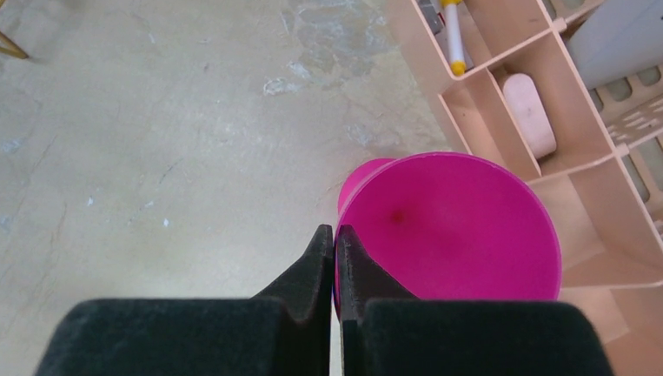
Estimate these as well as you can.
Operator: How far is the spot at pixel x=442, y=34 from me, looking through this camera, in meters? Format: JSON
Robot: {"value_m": 0.276}
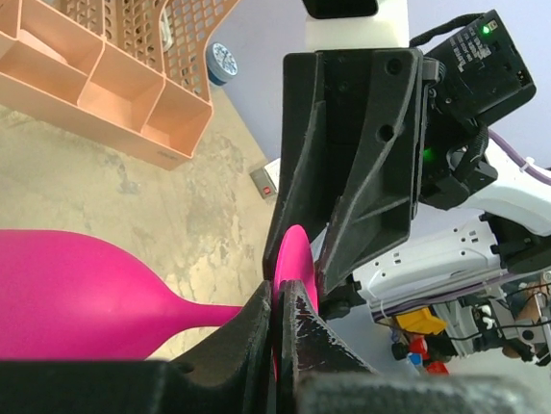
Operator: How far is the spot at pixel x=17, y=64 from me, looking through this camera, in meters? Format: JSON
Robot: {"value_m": 0.425}
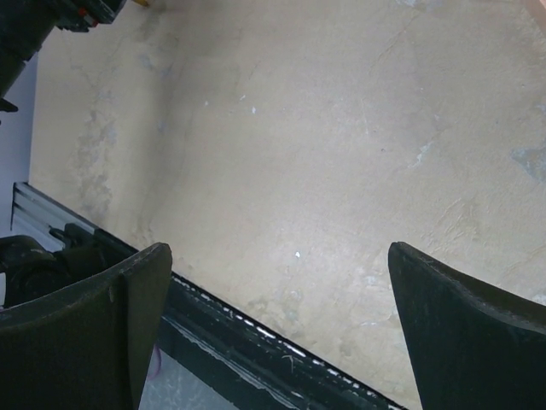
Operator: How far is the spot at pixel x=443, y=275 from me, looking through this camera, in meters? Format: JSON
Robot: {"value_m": 0.102}
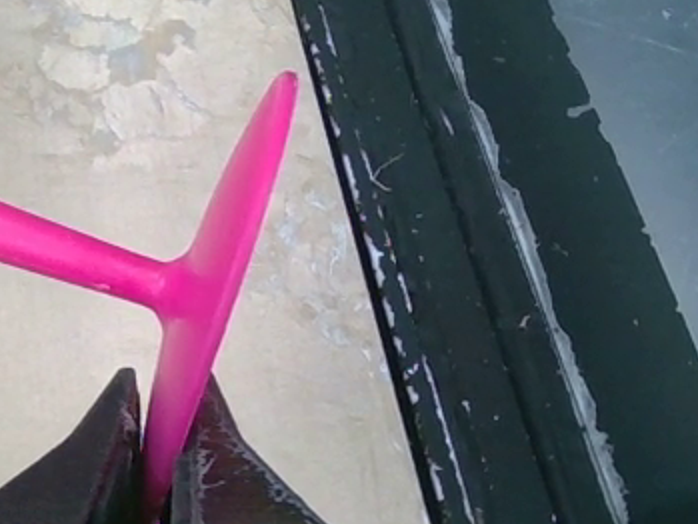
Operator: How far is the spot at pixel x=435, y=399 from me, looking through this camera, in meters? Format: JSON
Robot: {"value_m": 0.352}
